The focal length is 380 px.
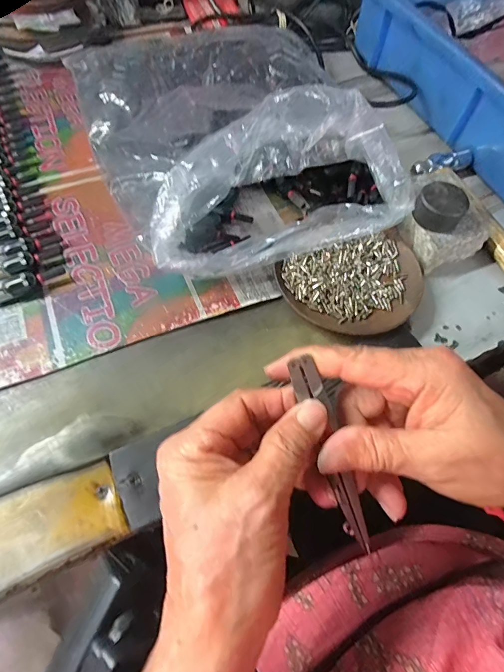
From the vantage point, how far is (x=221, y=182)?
1.056 ft

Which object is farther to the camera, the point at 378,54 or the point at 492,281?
the point at 378,54

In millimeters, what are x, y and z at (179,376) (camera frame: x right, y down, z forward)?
(-51, 28, 270)

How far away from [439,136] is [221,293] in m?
0.316

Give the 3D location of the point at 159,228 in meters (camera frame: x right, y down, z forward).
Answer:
(-0.068, -0.080, 0.284)

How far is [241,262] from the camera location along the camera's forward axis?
296 millimetres

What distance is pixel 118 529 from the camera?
21.9cm

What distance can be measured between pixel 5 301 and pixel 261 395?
0.215 meters

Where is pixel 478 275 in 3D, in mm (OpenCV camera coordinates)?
(197, -53, 332)

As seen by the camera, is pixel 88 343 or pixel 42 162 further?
pixel 42 162

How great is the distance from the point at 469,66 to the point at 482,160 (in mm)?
84

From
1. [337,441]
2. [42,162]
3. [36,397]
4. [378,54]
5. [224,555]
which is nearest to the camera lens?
[224,555]

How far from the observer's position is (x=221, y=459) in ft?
0.579

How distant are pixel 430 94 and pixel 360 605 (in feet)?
1.574

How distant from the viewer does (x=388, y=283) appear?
0.306m

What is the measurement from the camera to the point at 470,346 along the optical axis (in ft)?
0.983

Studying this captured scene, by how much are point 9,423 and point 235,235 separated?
8.53 inches

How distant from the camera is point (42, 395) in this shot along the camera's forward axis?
0.837 ft

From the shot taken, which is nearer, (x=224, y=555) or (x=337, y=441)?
(x=224, y=555)

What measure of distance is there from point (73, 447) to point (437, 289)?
0.982ft

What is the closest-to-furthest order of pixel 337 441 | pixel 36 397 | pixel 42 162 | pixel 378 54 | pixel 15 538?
pixel 337 441 < pixel 15 538 < pixel 36 397 < pixel 42 162 < pixel 378 54

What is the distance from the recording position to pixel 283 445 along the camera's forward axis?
175mm

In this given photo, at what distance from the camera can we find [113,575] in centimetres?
17.1
